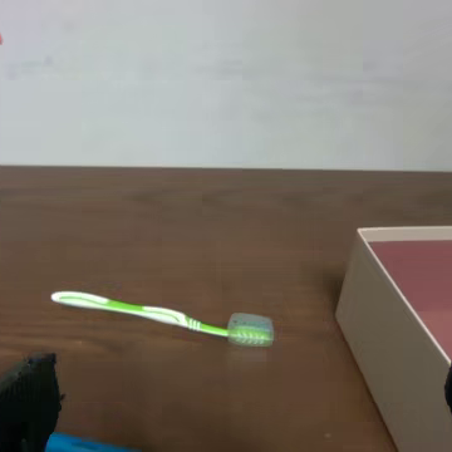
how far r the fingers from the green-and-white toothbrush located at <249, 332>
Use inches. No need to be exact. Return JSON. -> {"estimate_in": 9}
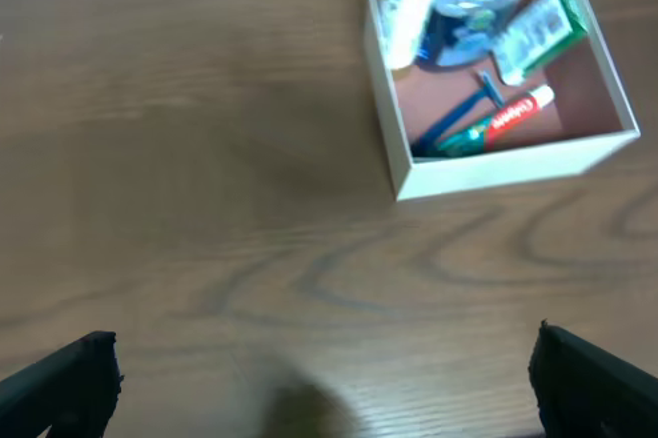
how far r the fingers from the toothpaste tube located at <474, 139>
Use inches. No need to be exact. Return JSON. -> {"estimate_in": 15}
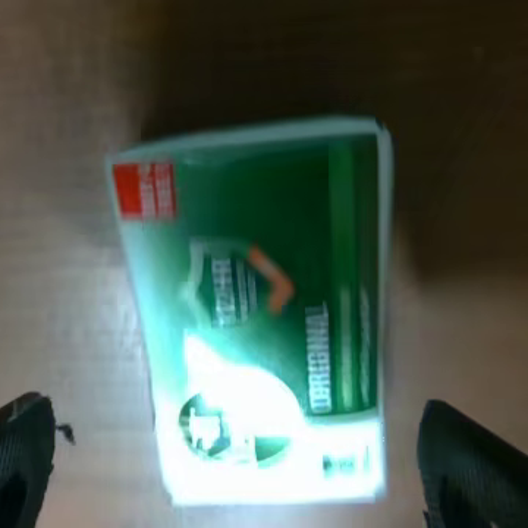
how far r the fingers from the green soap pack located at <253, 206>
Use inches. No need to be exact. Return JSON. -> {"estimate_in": 2}
